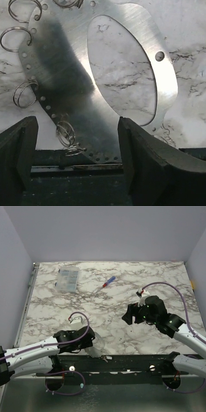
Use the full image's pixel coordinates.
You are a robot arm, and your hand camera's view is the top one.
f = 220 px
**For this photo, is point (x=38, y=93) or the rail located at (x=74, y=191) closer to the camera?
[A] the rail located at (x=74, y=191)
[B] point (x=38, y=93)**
[B] point (x=38, y=93)

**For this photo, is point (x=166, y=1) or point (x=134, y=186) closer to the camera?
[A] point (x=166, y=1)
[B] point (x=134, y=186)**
[B] point (x=134, y=186)

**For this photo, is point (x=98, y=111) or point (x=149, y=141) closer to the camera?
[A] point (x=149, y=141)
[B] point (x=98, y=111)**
[A] point (x=149, y=141)

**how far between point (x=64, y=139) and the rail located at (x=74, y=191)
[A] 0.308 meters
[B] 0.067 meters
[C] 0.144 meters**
[B] 0.067 meters

